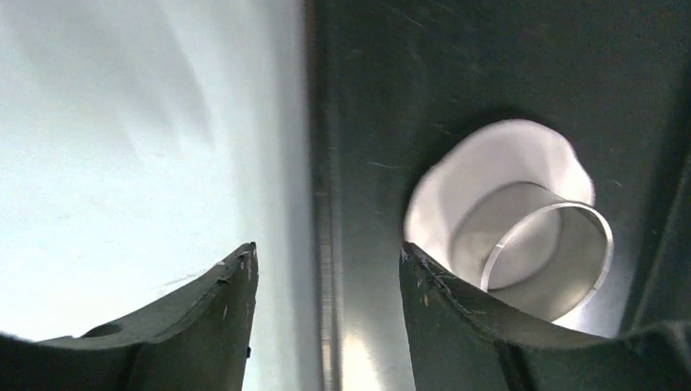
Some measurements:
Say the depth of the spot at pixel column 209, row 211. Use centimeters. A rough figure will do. I'd say 18 centimeters.
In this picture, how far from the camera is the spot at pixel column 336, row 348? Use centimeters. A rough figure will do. Maybe 22 centimeters.
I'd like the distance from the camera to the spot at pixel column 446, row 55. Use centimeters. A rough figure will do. About 18 centimeters.
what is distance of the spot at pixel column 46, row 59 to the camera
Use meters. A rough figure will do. Approximately 0.14 meters.
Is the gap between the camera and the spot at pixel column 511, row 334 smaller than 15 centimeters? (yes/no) yes
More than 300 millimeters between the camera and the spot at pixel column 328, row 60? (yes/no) no
